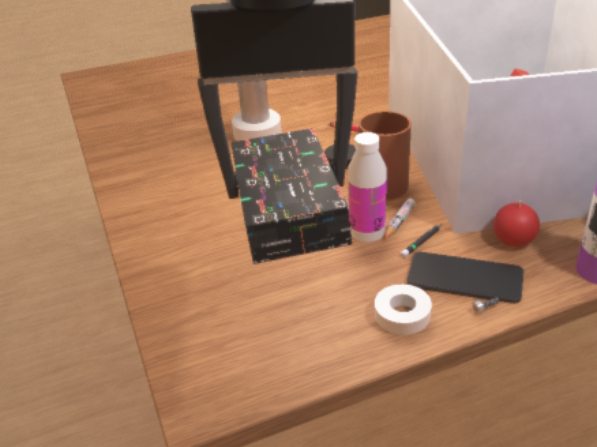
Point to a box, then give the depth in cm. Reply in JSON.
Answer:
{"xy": [289, 196], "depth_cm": 57.1}

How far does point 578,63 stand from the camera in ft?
3.546

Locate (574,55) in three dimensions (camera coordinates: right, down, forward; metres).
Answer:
(0.464, -0.283, 1.092)

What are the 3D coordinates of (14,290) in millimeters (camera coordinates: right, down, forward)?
(-803, 193, 1920)

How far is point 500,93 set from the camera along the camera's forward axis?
782 mm

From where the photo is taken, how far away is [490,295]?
0.780 m

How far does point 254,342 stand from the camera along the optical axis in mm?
755

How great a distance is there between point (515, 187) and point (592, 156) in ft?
0.350

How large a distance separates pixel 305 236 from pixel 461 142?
0.357 meters

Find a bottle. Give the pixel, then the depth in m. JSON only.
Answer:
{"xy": [367, 190], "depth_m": 0.846}

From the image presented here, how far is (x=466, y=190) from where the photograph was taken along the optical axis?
85.7cm

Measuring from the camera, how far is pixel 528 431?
4.603ft

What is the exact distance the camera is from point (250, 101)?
3.604ft

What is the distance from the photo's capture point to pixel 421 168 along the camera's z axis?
3.388 ft
